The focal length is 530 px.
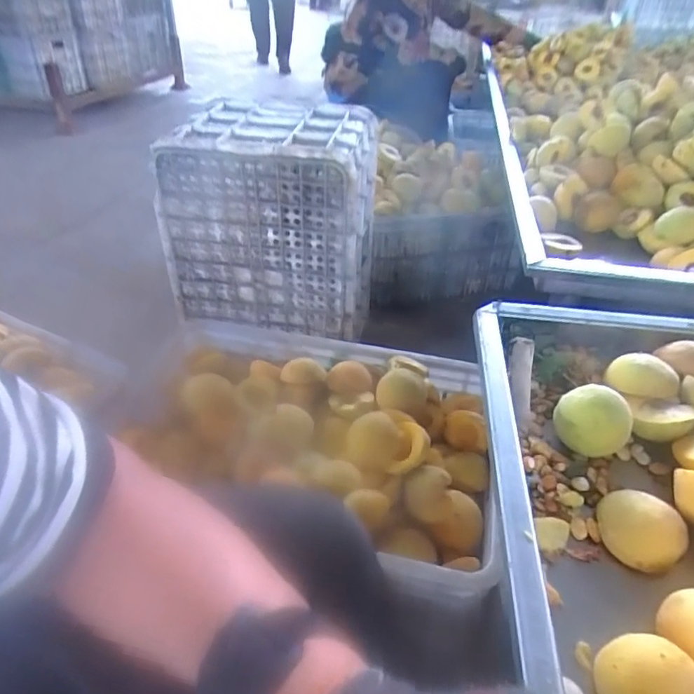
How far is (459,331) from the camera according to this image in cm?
146.8

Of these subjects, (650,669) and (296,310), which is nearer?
(650,669)

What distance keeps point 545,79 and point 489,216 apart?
73.7cm

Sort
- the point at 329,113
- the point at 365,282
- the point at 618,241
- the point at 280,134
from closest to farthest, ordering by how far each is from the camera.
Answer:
the point at 618,241, the point at 280,134, the point at 329,113, the point at 365,282

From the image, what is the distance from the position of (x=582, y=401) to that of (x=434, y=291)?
3.202 feet

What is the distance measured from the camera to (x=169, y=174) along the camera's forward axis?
93.9cm

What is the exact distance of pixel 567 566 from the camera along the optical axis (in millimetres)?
399

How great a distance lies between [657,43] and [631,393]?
209.8cm

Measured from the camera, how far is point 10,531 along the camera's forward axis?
9.40 inches

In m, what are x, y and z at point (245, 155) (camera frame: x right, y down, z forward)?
(-0.172, -0.322, 0.887)

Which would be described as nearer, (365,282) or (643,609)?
(643,609)

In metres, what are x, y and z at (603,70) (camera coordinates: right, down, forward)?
(0.812, -0.876, 1.670)

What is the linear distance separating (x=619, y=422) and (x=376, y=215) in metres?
1.008

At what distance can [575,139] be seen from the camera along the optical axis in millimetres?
1002

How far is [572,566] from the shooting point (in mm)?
399

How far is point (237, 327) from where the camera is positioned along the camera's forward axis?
90.6 cm

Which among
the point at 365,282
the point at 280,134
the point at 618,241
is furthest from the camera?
the point at 365,282

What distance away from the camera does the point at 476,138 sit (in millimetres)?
2379

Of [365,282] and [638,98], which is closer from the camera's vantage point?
[638,98]

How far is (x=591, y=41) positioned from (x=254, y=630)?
175.1 centimetres

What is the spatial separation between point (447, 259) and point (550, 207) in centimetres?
46.5

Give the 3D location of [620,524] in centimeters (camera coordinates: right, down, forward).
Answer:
(21.2, 13.7, 40.9)

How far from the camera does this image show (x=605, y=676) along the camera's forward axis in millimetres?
321
